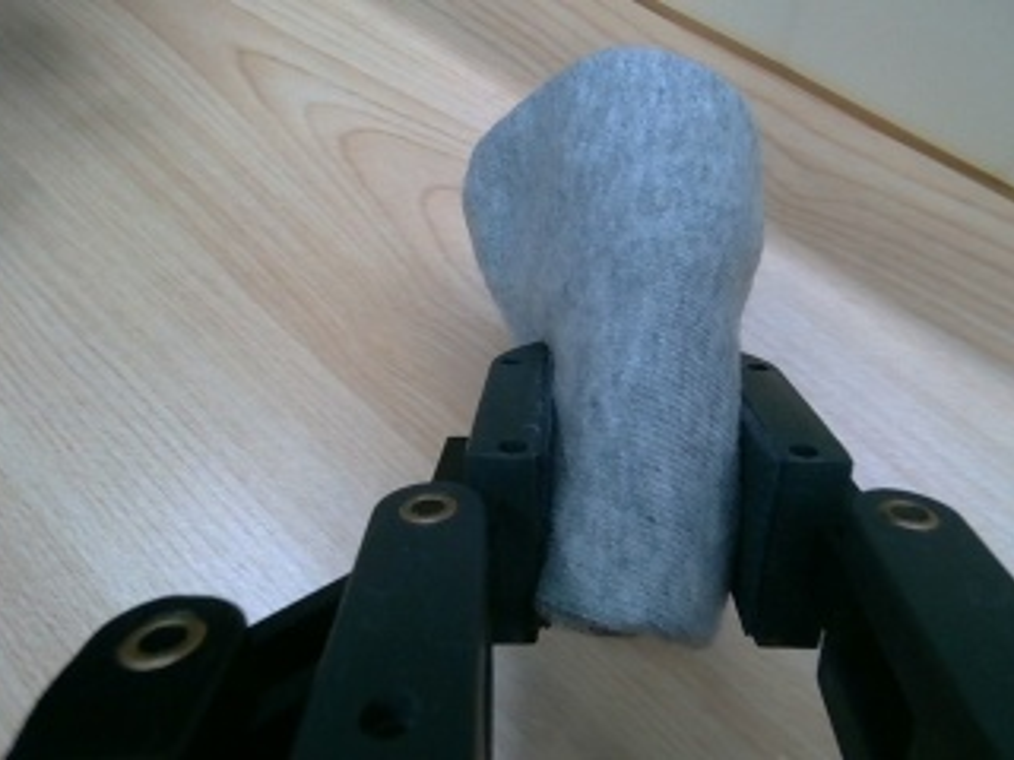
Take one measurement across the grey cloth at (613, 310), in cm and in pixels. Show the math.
Real size ≈ 6.8 cm
Endpoints: (613, 52), (613, 631)
Size in pixels = 631 - 52 = 579 px
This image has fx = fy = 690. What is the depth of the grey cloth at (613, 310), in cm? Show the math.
Distance from the camera = focal length * real size / size in pixels = 690 * 6.8 / 579 = 8.1 cm
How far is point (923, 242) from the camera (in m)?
0.152
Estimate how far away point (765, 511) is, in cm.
7.8
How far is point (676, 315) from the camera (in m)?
0.081
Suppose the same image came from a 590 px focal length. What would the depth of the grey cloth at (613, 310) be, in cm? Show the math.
Distance from the camera = focal length * real size / size in pixels = 590 * 6.8 / 579 = 6.9 cm
